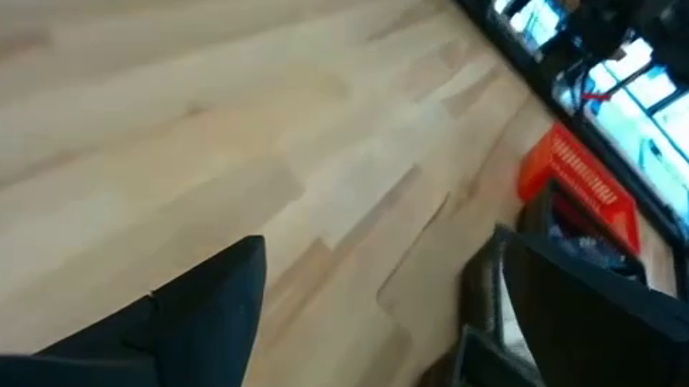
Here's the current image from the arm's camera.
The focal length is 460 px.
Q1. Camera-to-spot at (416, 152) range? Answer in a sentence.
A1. The estimated depth of the spot at (416, 152) from the camera is 0.454 m.

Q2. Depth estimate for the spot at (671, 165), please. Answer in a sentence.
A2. The range from the camera to the spot at (671, 165) is 3.448 m.

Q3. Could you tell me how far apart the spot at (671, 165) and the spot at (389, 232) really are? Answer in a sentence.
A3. As the crow flies, the spot at (671, 165) to the spot at (389, 232) is 3.937 m.

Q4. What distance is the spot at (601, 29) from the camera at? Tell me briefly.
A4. The camera depth at the spot at (601, 29) is 0.656 m.

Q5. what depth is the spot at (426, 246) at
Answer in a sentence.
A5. From where the picture was taken, the spot at (426, 246) is about 0.389 m away.

